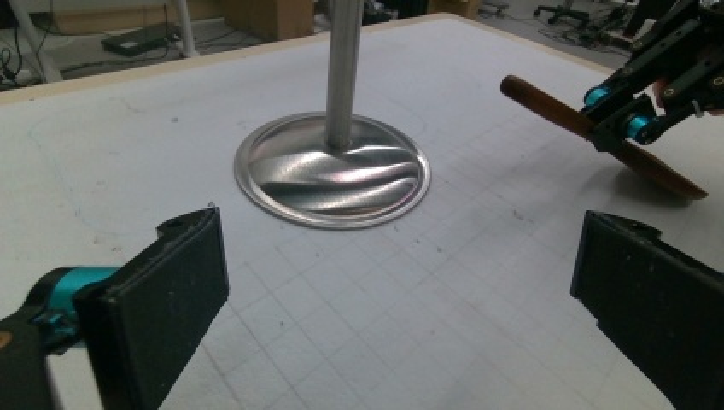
(1) Estimate depth: the point at (458, 166).
Solution: about 30.4 cm
(2) Please report how much more distance separates the camera from the point at (654, 82) than from the point at (337, 352).
Solution: about 9.1 cm
(3) please estimate depth for the point at (183, 159)
Solution: about 27.4 cm
(4) Find the distance between the point at (477, 236) and the camera.
Solution: about 24.5 cm
